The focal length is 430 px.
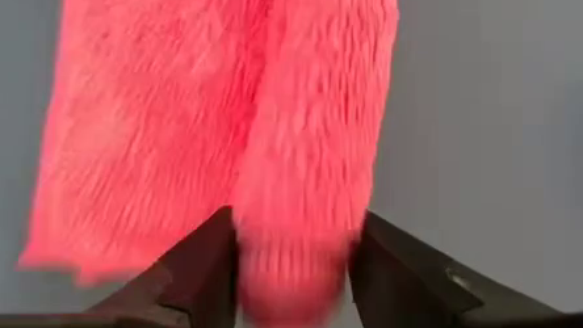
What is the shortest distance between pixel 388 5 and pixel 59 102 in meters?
0.09

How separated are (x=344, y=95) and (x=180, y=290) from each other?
0.181 ft

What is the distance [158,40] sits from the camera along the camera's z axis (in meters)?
0.12

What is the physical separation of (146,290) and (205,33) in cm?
7.9

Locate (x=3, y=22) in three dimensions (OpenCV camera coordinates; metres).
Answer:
(-0.086, -0.042, 0.118)

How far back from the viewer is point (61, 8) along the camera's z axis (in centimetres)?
12.2

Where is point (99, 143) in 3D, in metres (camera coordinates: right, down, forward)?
(-0.053, -0.006, 0.113)

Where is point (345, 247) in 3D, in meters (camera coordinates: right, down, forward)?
(0.011, 0.018, 0.094)

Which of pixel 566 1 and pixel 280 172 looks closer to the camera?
pixel 280 172

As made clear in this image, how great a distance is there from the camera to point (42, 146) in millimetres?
120

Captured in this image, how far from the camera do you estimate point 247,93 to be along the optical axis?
0.12 m

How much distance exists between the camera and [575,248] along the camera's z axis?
156 mm

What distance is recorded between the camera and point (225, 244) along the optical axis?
0.08m

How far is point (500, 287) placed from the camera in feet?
0.23

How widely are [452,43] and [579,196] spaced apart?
7.0 centimetres

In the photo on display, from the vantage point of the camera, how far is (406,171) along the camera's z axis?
0.14 meters

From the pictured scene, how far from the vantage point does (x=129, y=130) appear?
0.12 metres

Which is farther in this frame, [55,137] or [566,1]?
[566,1]

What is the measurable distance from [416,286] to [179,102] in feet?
0.26

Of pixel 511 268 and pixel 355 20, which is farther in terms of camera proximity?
pixel 511 268
